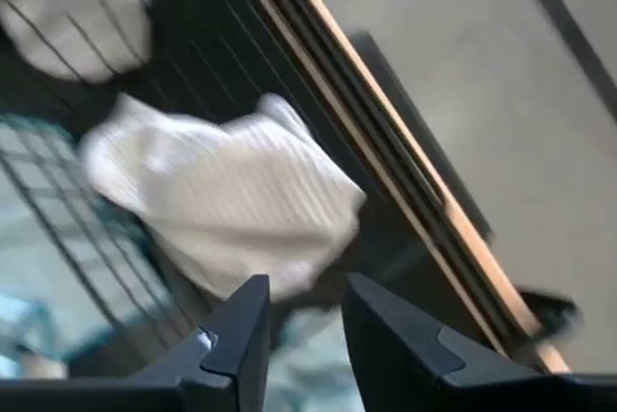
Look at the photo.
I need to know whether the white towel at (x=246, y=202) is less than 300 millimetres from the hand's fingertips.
yes
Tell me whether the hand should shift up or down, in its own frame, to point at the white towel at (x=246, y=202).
down
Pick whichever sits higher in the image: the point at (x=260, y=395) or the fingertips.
the fingertips
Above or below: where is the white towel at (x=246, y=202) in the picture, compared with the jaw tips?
above
